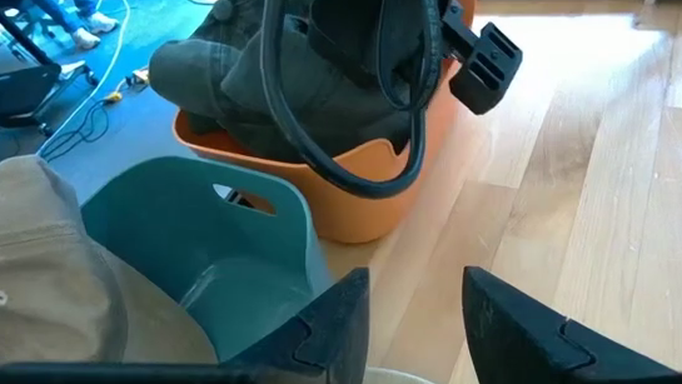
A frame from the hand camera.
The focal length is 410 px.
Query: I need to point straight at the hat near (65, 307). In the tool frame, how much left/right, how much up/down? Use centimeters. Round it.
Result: In the gripper frame, pointing the fingers straight at the hat near (65, 307) calls for a shift of 18 centimeters left and 7 centimeters down.
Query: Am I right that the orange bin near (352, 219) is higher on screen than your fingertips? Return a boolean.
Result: True.
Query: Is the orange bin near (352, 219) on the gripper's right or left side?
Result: I'd say left.
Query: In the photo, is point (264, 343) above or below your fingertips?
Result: In the photo, point (264, 343) is below the fingertips.
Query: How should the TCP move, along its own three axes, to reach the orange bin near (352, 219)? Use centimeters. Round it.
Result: Go 3 centimeters left, 5 centimeters down and 19 centimeters forward.
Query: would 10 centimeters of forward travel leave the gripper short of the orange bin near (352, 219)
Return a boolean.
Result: True
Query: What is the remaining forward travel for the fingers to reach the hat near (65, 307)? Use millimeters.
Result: Around 96 millimeters to go.
